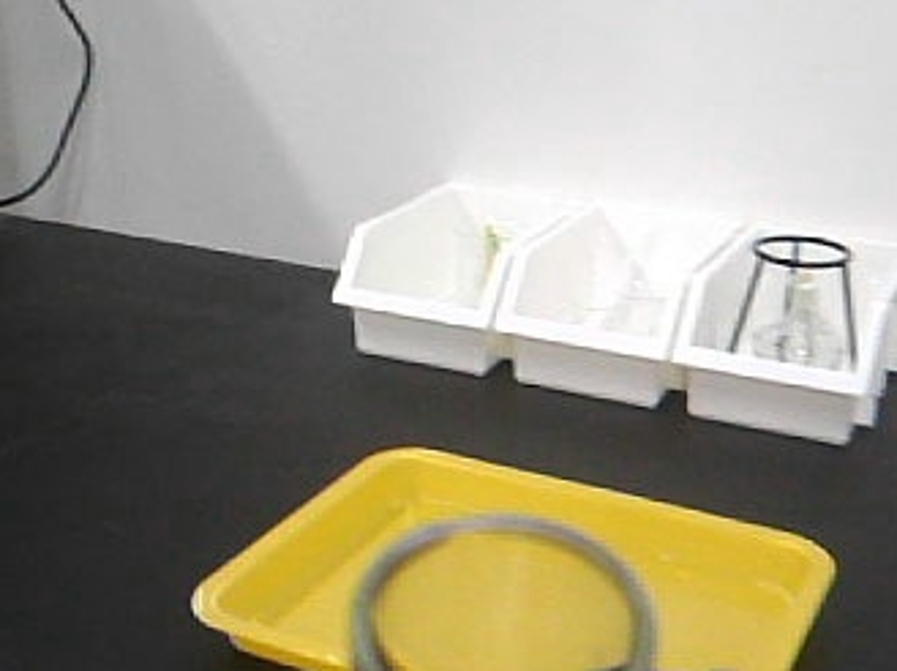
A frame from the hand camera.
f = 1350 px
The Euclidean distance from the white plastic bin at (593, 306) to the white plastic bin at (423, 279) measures 16.6 cm.
